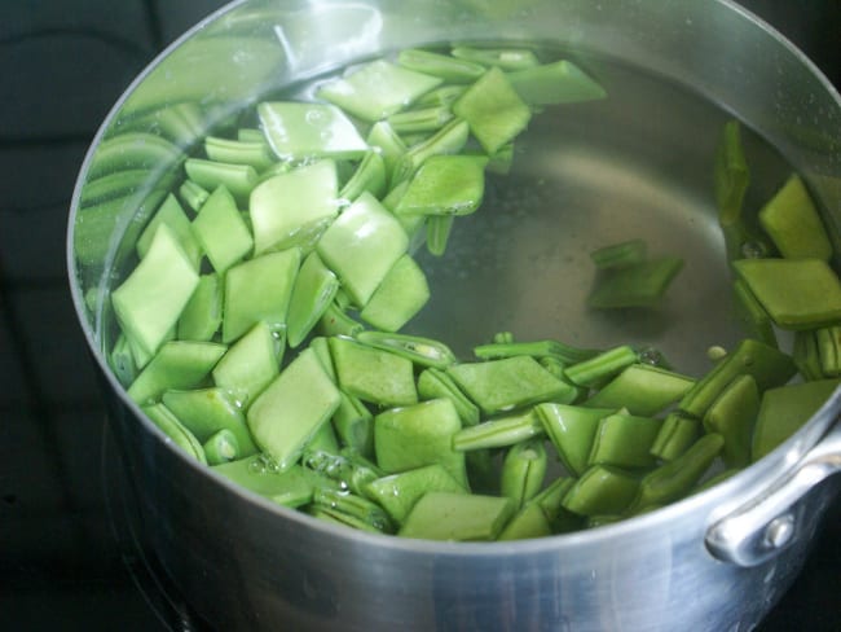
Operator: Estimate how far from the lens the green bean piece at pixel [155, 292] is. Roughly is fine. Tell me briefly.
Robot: 40 centimeters, roughly.
